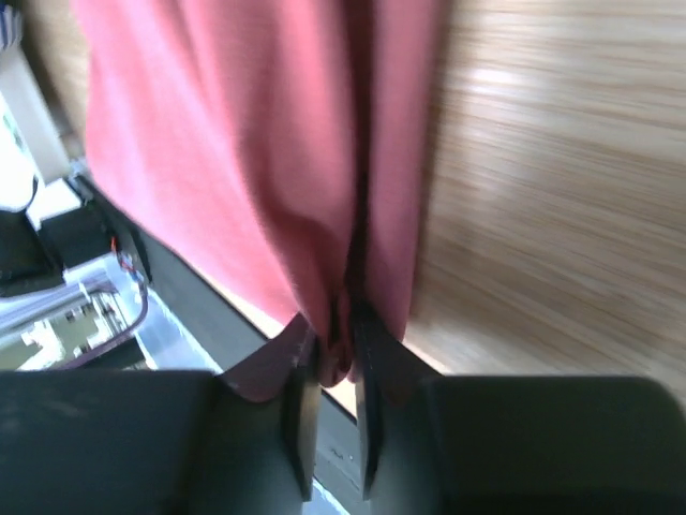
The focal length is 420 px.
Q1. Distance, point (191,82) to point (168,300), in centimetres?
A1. Estimated: 33.2 cm.

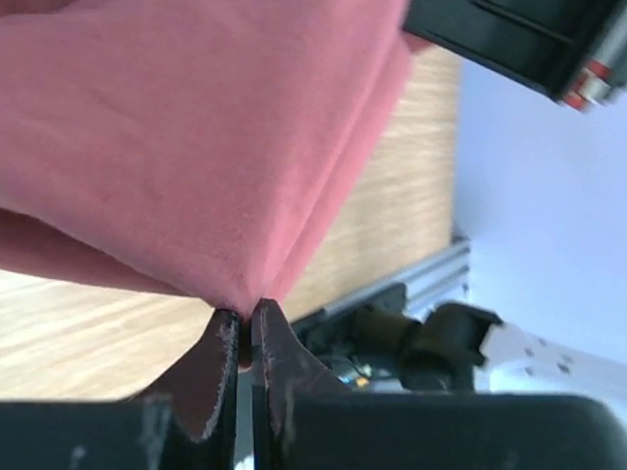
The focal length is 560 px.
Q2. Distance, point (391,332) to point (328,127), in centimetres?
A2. Estimated: 43.7 cm.

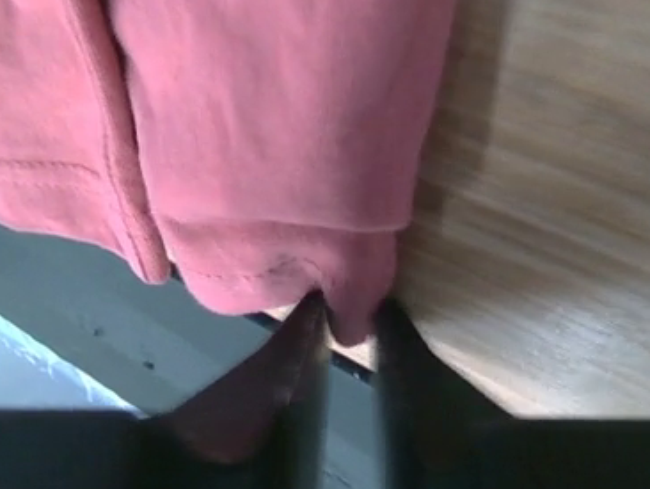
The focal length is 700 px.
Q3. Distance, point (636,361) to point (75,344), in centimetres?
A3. Estimated: 23.3 cm.

